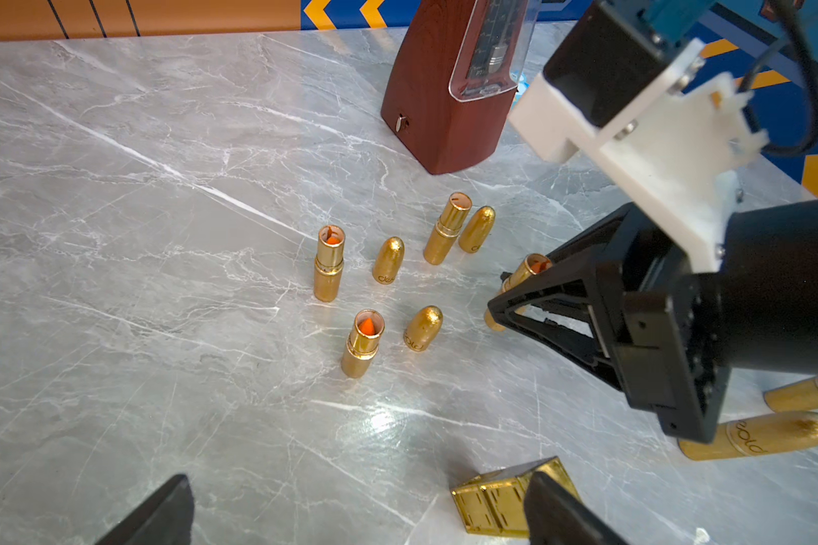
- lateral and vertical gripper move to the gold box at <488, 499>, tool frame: 2.4 in right, 2.6 in down
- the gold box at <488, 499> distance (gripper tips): 4.0 in
